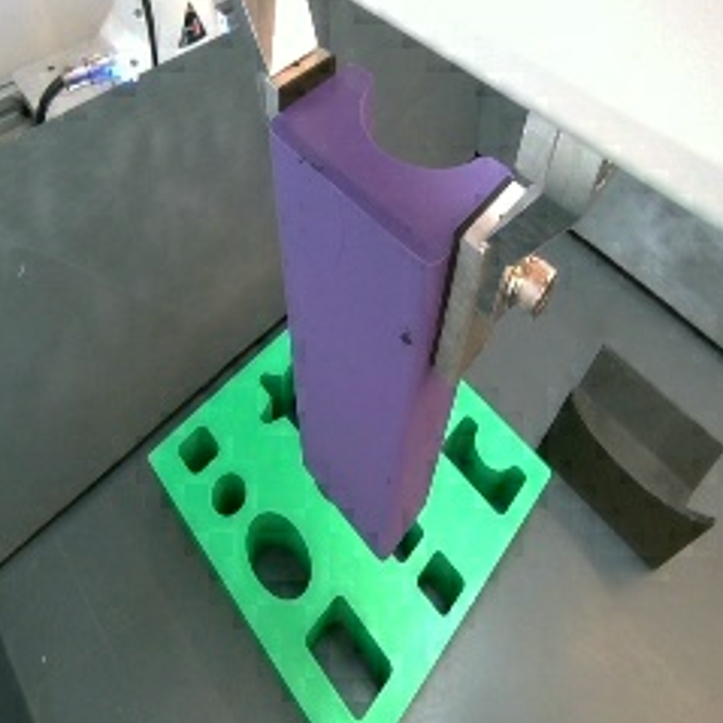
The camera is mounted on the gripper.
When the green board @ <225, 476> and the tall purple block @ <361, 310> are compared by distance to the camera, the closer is the tall purple block.
